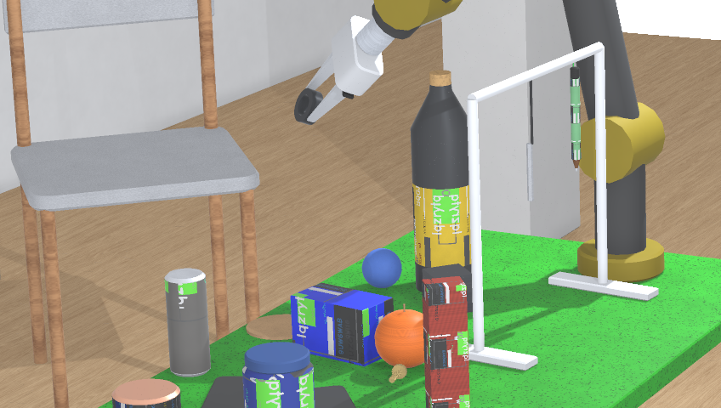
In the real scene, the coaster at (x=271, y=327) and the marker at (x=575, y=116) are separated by 0.50 meters, point to point.
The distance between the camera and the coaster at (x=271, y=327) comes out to 3.68 meters.
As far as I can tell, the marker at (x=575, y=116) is 3.66 meters from the camera.
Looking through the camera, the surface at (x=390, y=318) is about 3.50 meters away.
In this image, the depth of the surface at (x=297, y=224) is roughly 6.43 meters.
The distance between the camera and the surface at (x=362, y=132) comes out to 7.24 meters.
